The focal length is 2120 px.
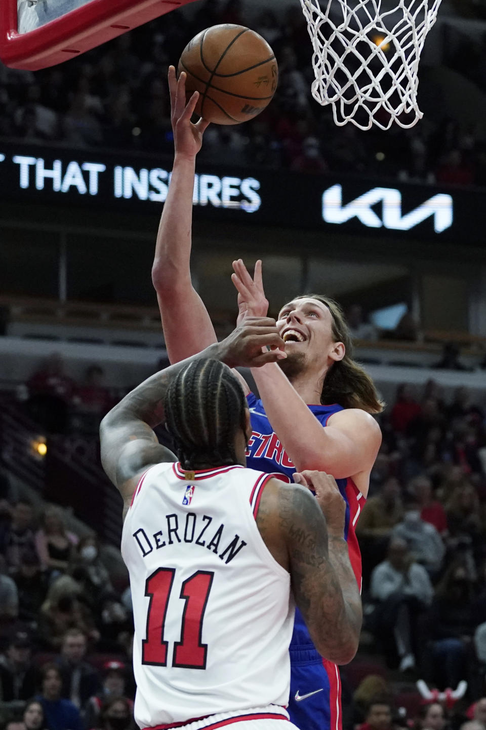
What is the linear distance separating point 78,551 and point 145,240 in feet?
40.5

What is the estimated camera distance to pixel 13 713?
1519 centimetres

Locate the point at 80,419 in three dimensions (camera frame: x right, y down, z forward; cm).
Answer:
(-192, 64, 2506)

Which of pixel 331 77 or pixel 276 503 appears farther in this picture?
pixel 331 77

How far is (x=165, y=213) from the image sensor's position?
7.67m

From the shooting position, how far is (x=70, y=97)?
27718 millimetres

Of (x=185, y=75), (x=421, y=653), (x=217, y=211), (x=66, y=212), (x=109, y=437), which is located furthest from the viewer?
(x=66, y=212)

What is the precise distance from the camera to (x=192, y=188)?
7.86 meters

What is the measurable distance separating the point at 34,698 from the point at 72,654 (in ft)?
4.41

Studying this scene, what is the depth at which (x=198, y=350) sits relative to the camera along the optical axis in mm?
7662

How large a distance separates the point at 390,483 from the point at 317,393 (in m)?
14.0

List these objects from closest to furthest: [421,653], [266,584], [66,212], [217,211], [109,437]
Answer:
1. [266,584]
2. [109,437]
3. [421,653]
4. [217,211]
5. [66,212]

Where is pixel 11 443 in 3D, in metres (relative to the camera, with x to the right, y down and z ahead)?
(-2.72, 0.92, 24.89)

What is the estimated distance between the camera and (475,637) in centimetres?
1944

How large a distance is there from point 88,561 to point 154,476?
14.3m

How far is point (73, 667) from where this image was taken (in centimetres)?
1635

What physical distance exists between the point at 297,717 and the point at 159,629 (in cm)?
163

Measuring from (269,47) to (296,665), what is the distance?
106 inches

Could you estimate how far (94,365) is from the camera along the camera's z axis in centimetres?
2751

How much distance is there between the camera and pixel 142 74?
29.2 meters

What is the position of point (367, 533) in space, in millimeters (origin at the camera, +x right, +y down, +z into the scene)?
(1229, 1664, 20924)

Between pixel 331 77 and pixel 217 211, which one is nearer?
pixel 331 77
